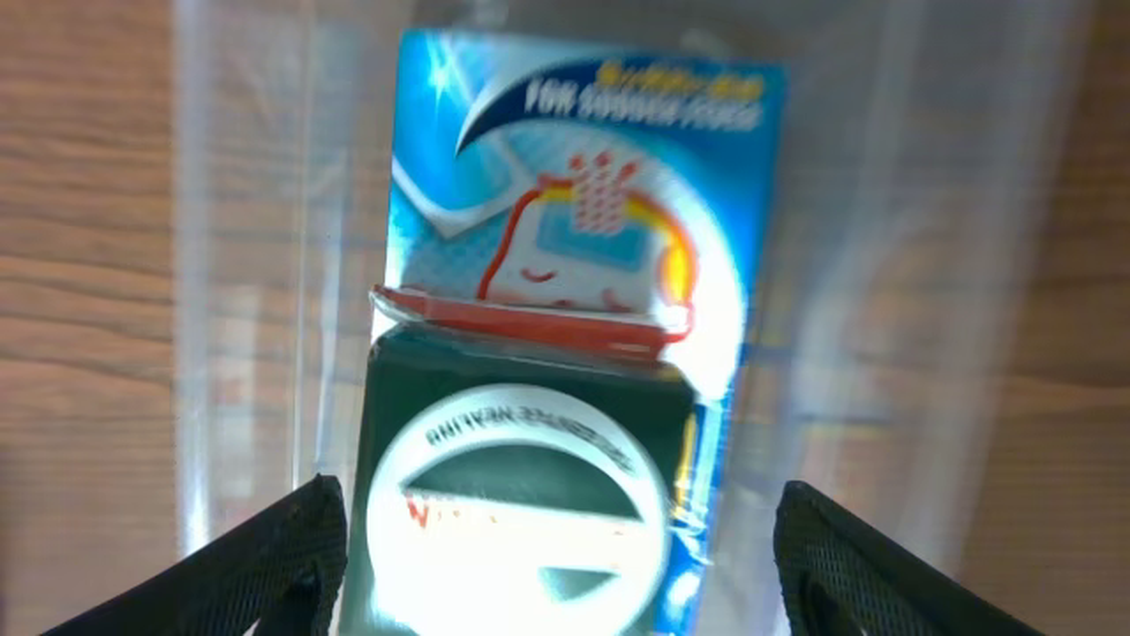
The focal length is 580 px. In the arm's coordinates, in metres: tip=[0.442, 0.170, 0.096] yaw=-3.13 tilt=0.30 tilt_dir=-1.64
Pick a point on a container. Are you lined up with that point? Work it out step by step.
Container: pixel (931, 82)
Spot straight below the gripper: (553, 377)
Gap right in the picture ≈ 0.122 m
Gap up in the picture ≈ 0.099 m
Picture right, in the arm's axes = (cos(yaw), sin(yaw)) = (cos(-3.13), sin(-3.13)) = (-1.000, -0.012)
Picture up, in the arm's axes = (-sin(yaw), cos(yaw)) = (0.012, -1.000)
Move = gap right × picture right + gap up × picture up = 0.122 × (-1.000, -0.012) + 0.099 × (0.012, -1.000) = (-0.121, -0.100) m
New position = tip + move = (0.442, 0.170) + (-0.121, -0.100) = (0.321, 0.070) m
Distance to move = √((-0.121)² + (-0.100)²) = 0.157 m
Lined up (within 0.02 m)? 0.157 ≥ 0.02, so no
